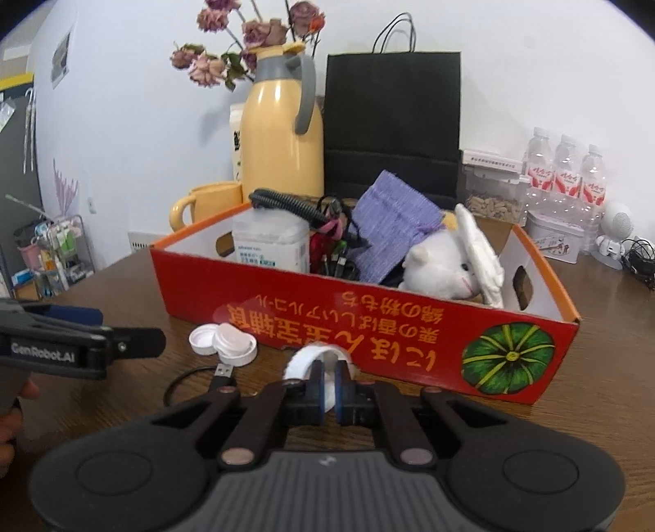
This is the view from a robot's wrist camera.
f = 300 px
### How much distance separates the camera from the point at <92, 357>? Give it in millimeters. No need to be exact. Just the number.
116

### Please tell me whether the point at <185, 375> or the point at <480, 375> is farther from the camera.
point at <185, 375>

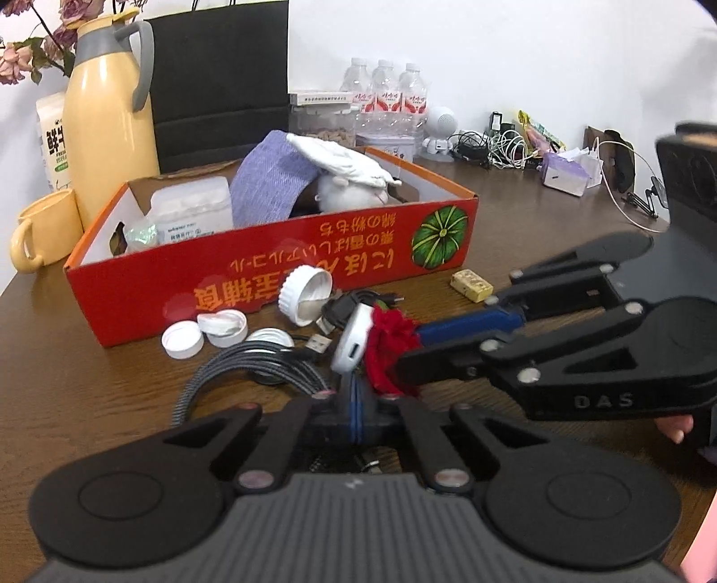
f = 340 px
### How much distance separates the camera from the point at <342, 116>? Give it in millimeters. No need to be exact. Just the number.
522

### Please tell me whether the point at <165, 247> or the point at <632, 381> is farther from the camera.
point at <165, 247>

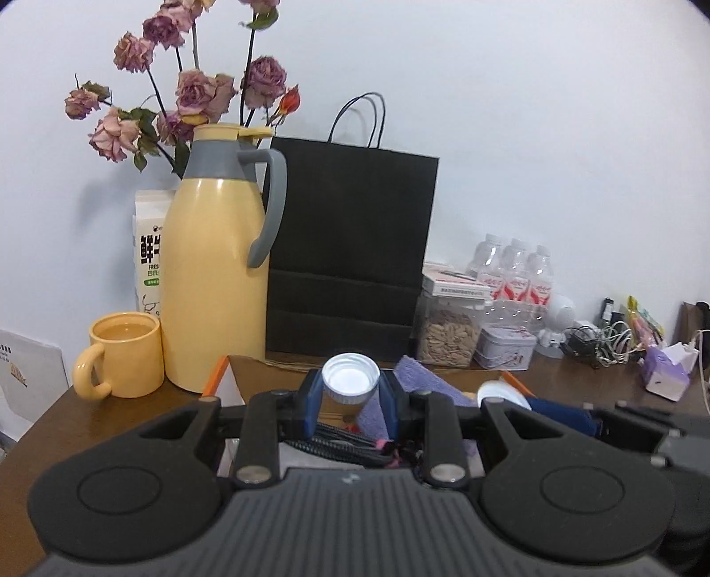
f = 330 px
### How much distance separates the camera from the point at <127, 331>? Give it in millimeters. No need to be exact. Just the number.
363

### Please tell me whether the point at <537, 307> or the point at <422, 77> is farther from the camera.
point at <537, 307>

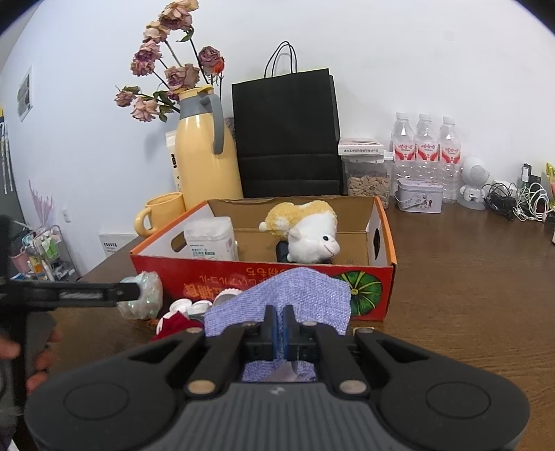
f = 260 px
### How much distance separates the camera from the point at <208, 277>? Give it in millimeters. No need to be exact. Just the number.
286

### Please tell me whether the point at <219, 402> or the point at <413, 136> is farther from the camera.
point at <413, 136>

